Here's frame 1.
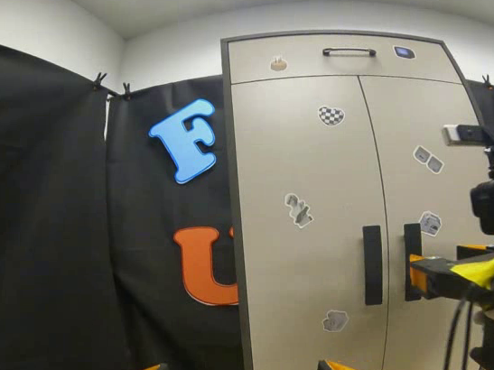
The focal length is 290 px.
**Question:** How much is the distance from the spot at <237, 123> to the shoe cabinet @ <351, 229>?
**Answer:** about 0.30 m

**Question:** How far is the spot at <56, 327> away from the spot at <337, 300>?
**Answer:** about 0.80 m

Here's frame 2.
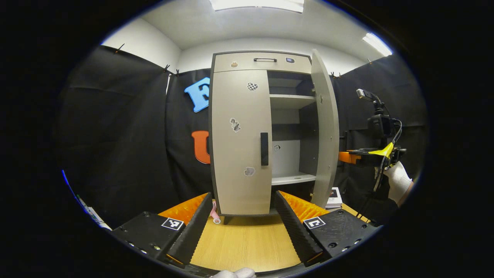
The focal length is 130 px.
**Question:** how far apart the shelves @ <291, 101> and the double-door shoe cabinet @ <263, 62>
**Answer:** about 0.27 m

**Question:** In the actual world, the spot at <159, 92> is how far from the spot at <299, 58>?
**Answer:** about 1.08 m

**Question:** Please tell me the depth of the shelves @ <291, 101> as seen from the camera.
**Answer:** about 0.55 m

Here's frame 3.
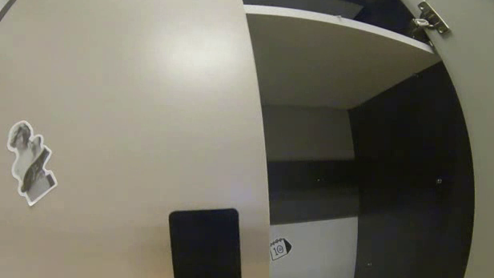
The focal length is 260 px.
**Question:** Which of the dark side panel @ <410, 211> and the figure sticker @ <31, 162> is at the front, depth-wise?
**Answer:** the figure sticker

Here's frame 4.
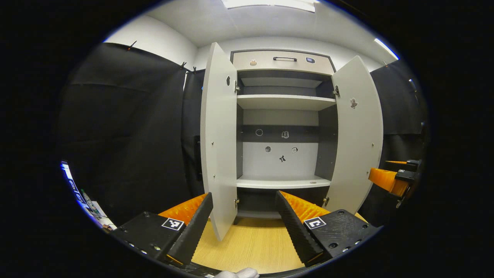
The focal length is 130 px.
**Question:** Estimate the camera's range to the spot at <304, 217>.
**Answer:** about 0.08 m

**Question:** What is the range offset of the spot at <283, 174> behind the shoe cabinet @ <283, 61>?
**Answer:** about 0.31 m

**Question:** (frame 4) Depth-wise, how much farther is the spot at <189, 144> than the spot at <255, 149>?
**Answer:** about 0.24 m

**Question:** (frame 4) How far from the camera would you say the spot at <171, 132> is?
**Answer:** about 0.87 m

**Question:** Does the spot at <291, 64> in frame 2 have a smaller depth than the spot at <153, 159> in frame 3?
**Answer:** no

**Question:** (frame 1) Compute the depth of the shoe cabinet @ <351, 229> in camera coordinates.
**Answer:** about 0.47 m

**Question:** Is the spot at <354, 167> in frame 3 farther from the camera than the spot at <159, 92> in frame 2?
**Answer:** no

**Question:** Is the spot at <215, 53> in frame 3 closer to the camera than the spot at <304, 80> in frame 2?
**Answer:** yes

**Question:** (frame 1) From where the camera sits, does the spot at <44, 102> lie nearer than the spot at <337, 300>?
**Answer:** no

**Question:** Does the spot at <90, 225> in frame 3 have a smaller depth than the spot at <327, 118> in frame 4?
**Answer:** yes

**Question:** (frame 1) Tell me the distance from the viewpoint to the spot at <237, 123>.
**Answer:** about 0.54 m

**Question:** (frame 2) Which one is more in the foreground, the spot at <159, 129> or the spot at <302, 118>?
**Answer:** the spot at <302, 118>

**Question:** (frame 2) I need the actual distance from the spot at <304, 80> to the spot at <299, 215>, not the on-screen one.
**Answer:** about 0.71 m

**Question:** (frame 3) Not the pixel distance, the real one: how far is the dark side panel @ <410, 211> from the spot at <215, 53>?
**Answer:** about 0.33 m

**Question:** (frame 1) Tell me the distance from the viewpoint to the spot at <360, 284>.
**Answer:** about 0.45 m

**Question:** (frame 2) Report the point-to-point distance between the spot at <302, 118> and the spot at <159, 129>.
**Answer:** about 1.08 m

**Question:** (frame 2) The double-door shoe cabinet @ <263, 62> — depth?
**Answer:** about 0.48 m

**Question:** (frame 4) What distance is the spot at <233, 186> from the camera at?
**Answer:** about 0.50 m

